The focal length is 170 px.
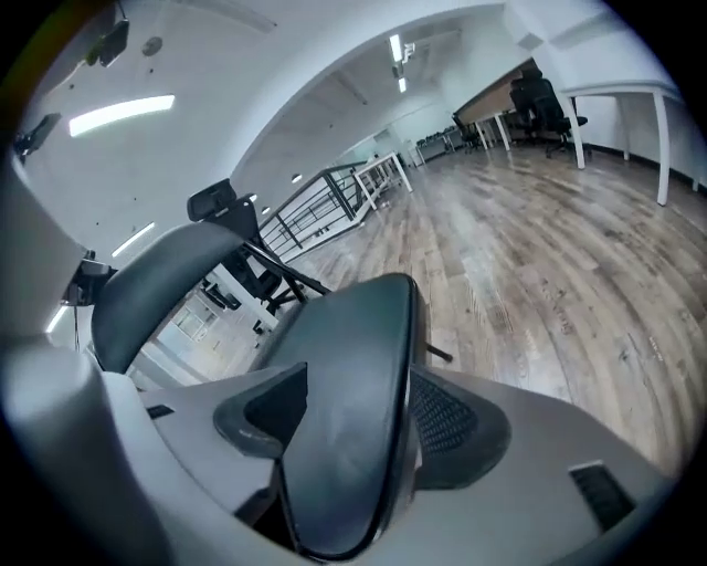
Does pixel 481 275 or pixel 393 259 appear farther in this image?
pixel 393 259

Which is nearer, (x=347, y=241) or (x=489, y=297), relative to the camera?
(x=489, y=297)

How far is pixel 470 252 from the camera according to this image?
79.4 centimetres

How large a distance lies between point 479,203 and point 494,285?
945 mm

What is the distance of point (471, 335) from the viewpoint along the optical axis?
1.639 feet

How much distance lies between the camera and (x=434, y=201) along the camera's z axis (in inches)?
65.39

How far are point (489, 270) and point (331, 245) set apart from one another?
2.179 meters

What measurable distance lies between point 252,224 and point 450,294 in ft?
4.330

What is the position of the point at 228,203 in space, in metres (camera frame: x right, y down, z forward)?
(-0.806, -0.493, 0.822)

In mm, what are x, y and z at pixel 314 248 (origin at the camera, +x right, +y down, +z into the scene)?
(-851, -684, 3146)

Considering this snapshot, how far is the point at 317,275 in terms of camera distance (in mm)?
1807

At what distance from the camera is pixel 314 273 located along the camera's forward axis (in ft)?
6.329

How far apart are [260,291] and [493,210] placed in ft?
5.819

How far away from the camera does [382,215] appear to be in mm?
2345

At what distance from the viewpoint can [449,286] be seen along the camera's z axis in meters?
0.715

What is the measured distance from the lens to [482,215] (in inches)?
38.47

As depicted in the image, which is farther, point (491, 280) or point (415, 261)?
point (415, 261)

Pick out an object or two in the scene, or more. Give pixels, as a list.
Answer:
- seat [355,399]
